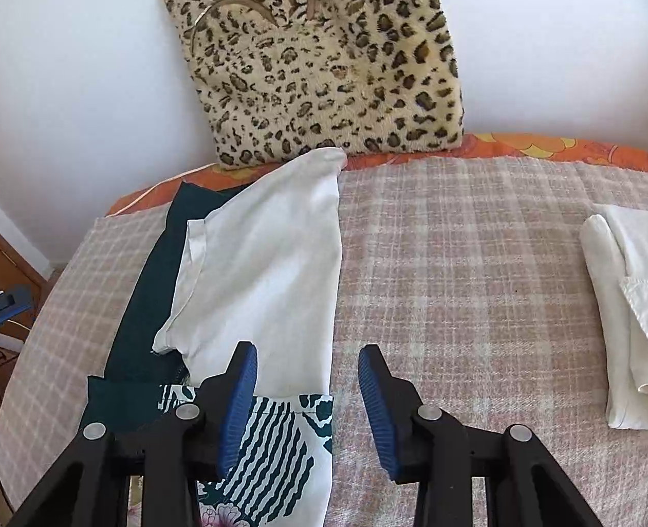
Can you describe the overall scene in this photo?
Two black gripper arms with blue pads reach over a surface covered in a pale plaid fabric. A partly folded garment in white and dark green, with a patterned section, lies on the left, and folded white fabric sits at the right edge. A leopard-print item rests at the back against a pale wall, with some orange patterned fabric showing beneath it.
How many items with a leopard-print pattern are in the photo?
Just one
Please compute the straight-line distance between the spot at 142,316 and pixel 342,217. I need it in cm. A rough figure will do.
24 centimetres
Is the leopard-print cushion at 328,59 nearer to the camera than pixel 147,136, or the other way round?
the leopard-print cushion at 328,59
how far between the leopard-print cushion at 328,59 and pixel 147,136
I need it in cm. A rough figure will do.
44 centimetres
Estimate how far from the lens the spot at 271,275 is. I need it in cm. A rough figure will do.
29 centimetres
